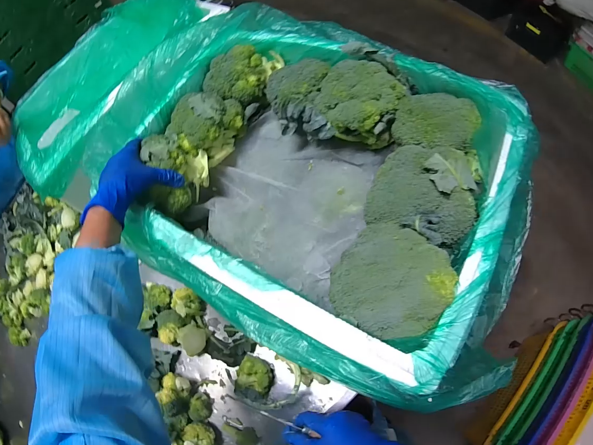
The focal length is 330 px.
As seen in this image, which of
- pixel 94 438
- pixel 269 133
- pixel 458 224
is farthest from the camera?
pixel 269 133

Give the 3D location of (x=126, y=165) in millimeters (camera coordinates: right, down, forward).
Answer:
(-216, -78, 373)

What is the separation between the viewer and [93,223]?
0.310 m

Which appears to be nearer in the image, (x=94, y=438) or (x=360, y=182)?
(x=94, y=438)

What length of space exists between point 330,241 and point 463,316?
218mm

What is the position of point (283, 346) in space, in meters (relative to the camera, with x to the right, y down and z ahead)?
(-0.012, 0.122, 0.303)

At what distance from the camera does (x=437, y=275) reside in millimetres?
273

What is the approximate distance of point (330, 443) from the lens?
0.331 meters

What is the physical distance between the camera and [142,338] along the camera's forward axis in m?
0.294

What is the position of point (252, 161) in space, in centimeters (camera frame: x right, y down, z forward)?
(-7.2, -10.3, 53.7)

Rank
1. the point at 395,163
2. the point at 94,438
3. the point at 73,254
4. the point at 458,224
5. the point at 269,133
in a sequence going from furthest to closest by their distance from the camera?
the point at 269,133
the point at 395,163
the point at 458,224
the point at 73,254
the point at 94,438

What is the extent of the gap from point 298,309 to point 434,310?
0.431 ft

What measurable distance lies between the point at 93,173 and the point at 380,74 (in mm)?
440

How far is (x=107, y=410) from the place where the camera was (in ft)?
0.638

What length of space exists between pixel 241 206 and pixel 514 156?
401 mm

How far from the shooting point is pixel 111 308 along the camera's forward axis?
0.269m

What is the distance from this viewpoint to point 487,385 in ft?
0.873

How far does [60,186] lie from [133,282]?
0.401 meters

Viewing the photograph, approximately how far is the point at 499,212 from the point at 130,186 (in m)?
0.430

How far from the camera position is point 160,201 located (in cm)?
43.2

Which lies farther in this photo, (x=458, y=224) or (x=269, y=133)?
(x=269, y=133)

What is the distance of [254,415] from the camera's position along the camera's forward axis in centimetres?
50.7

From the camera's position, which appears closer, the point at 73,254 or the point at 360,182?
the point at 73,254
